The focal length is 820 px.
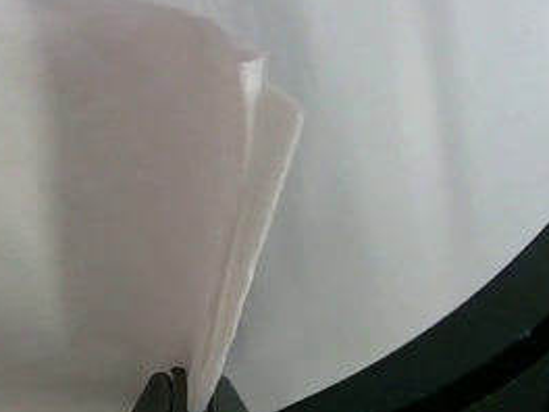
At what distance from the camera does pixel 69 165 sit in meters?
0.153

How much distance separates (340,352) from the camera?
25.0 cm

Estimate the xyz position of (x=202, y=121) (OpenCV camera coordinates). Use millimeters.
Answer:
(-14, -16, 164)

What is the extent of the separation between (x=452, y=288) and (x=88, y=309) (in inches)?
6.63

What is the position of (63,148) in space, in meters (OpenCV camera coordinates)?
(-0.040, -0.011, 0.152)

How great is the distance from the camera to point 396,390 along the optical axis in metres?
0.150

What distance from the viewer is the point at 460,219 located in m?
0.291

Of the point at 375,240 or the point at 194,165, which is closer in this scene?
the point at 194,165

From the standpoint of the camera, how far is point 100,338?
6.14 inches

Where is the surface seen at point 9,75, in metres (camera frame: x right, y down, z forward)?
(-0.048, -0.023, 0.147)

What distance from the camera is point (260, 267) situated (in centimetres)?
22.1

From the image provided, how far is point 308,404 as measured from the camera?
0.163 metres

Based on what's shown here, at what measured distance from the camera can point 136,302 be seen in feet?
0.518

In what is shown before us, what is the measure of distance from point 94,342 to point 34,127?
4.2cm

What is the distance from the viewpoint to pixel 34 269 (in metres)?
0.151

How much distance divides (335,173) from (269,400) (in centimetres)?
6.8

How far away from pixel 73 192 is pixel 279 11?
89 millimetres

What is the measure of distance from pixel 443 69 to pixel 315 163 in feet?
0.222
